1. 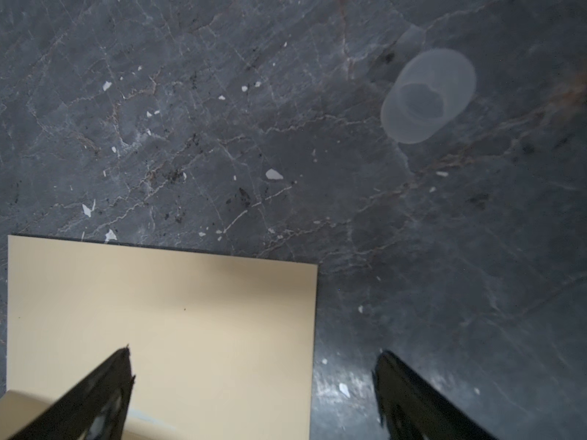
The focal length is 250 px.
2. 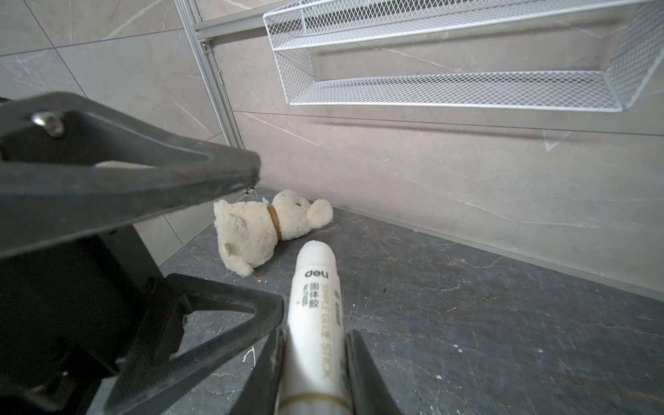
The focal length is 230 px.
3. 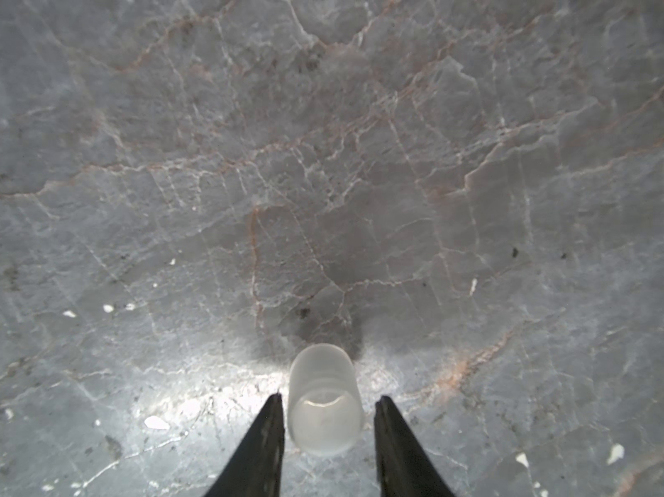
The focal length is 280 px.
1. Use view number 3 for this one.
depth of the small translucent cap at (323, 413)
About 85 mm
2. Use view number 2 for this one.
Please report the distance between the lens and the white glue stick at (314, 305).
About 96 mm
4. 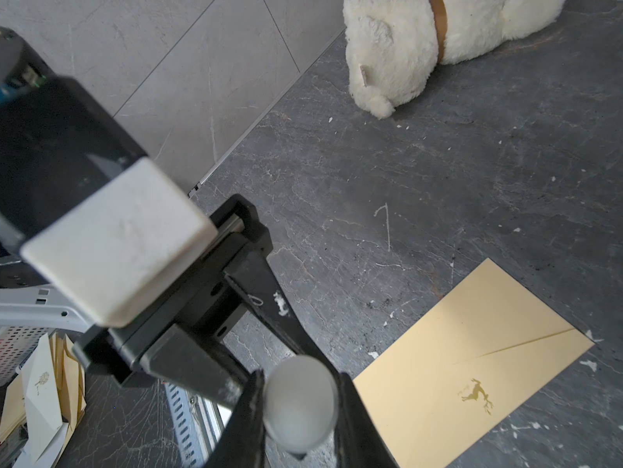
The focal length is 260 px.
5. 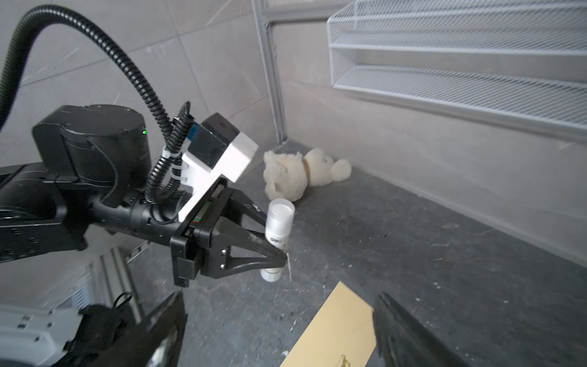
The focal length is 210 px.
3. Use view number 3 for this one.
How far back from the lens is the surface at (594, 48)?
About 98 mm
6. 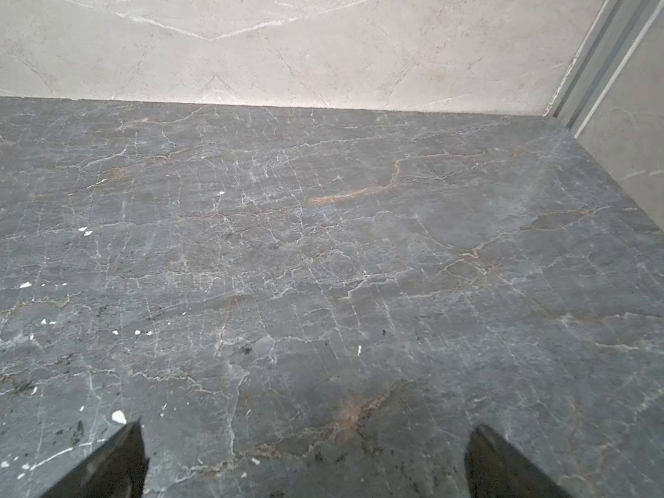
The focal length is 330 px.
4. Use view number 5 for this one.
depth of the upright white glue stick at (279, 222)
About 194 mm
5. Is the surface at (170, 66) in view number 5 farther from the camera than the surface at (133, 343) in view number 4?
Yes
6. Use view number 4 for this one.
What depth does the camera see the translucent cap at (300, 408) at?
About 80 mm
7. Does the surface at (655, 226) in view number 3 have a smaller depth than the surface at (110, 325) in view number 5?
Yes
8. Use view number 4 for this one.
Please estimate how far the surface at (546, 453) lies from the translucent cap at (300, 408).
About 305 mm
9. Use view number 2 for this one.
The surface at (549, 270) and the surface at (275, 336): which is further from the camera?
The surface at (549, 270)
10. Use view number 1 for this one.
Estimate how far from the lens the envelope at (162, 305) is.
About 136 mm
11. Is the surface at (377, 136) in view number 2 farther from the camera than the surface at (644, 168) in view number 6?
Yes
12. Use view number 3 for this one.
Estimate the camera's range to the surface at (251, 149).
About 94 mm
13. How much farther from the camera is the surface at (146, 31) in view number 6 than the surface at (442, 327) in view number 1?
242 mm
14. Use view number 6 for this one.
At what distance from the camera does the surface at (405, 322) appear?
About 214 mm
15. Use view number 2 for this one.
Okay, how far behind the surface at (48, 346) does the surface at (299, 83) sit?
About 371 mm
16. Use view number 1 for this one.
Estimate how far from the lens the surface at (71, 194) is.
About 144 mm
